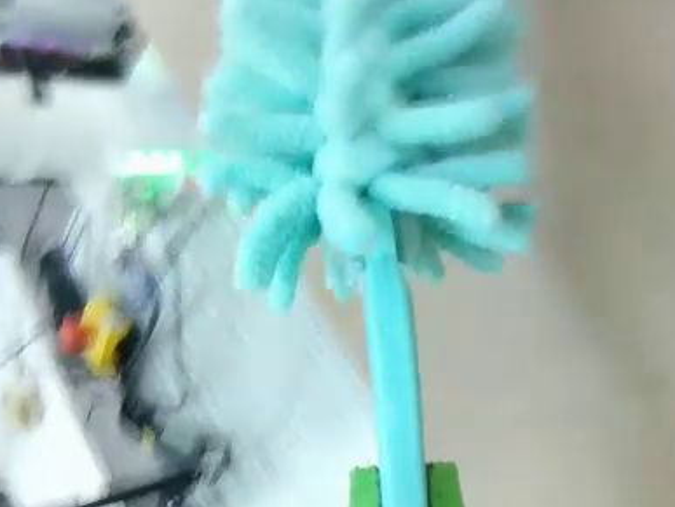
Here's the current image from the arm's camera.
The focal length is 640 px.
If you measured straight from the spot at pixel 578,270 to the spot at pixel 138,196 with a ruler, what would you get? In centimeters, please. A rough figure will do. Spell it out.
Fifty-four centimetres.
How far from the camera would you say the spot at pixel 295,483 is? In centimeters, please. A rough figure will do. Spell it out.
Sixty-four centimetres.
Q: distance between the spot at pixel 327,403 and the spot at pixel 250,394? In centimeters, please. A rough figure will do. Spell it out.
Eleven centimetres.
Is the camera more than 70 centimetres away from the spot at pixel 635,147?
Nope.
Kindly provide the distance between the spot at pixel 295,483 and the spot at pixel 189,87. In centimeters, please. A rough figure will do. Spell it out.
Forty-one centimetres.
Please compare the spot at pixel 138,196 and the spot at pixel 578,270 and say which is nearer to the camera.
The spot at pixel 578,270.
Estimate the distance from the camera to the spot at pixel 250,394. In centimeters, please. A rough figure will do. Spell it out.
Sixty-eight centimetres.
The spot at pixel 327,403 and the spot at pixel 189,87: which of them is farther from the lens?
The spot at pixel 327,403.
